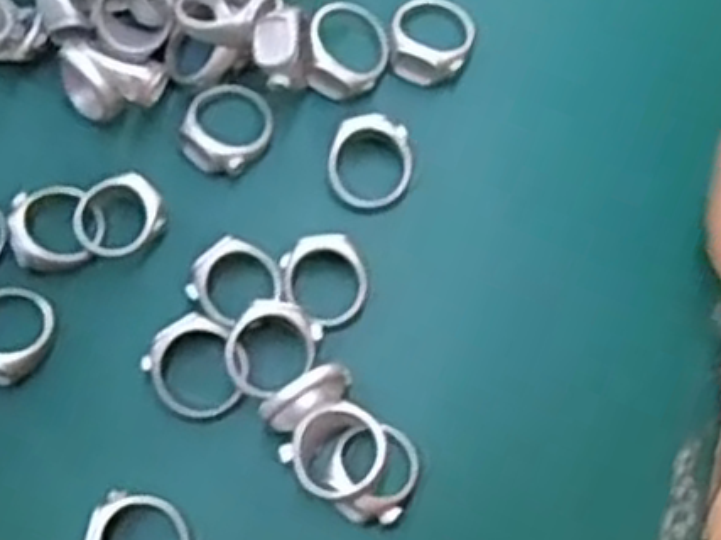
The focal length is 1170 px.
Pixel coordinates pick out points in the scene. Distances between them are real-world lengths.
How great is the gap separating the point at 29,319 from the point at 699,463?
17.6 cm

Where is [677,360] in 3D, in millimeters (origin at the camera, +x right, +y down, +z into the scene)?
(83, 24, 309)

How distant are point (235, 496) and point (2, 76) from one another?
0.446ft

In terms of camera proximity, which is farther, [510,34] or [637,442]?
[510,34]

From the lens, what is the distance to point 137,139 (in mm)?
323

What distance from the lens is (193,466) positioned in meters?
0.292

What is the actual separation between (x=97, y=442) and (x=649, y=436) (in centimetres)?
14.1

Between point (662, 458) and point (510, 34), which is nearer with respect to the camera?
point (662, 458)

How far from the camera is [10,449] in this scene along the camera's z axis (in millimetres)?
295

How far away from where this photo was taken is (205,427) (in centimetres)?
29.5

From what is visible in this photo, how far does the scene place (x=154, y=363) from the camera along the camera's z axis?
29.5 centimetres

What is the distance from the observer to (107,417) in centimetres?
29.7

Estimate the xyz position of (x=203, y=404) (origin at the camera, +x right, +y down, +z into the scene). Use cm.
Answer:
(-4.0, 3.4, 29.6)

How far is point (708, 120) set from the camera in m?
0.330

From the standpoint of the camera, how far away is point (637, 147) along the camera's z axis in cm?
32.8

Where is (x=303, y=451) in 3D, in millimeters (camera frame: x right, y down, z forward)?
(-14, 45, 289)

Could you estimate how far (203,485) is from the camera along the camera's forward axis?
0.955 ft

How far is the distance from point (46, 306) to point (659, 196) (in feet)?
0.550

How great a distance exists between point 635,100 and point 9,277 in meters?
0.179
